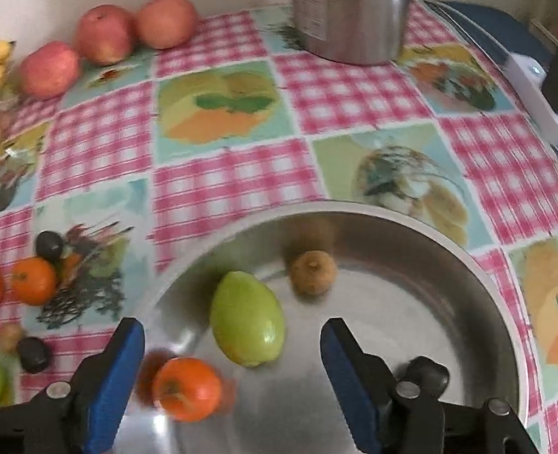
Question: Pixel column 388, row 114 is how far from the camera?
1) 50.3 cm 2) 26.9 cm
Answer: 2

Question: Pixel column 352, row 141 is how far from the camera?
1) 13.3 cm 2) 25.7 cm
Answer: 2

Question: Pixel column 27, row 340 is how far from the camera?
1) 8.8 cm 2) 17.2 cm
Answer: 2

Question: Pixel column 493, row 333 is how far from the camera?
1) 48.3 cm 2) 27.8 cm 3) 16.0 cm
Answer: 3

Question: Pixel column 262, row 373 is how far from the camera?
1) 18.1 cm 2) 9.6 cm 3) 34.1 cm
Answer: 1

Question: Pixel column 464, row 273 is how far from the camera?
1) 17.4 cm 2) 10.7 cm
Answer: 1

